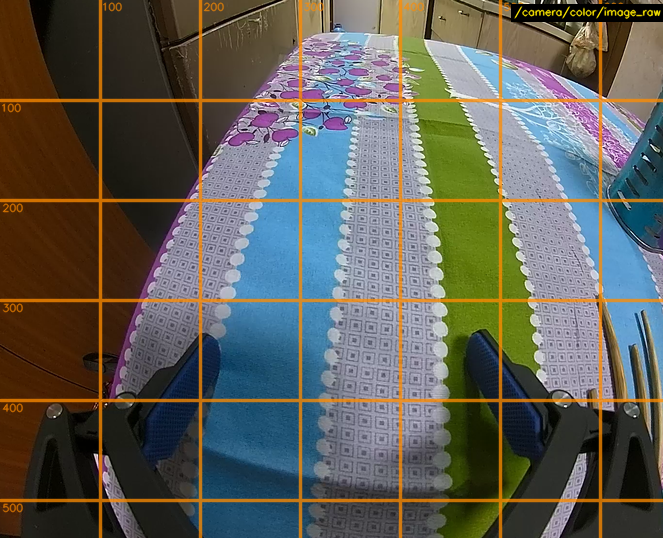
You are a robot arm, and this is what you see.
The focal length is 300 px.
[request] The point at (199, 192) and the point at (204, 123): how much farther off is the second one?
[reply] Behind the point at (199, 192), at a greater camera distance, sits the point at (204, 123), by 11.4in.
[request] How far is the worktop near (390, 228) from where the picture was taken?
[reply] From the look of it, the worktop near (390, 228) is 5.6in from the camera.
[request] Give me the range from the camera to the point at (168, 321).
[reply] The distance between the lens and the point at (168, 321) is 4.7in.
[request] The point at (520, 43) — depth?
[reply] From the lens, the point at (520, 43) is about 32.3in away.
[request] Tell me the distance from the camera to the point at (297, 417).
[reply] From the viewpoint of this photo, the point at (297, 417) is 3.9in away.
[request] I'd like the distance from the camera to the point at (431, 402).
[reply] The picture puts the point at (431, 402) at a depth of 3.9in.
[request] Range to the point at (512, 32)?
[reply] From the lens, the point at (512, 32) is about 30.9in away.
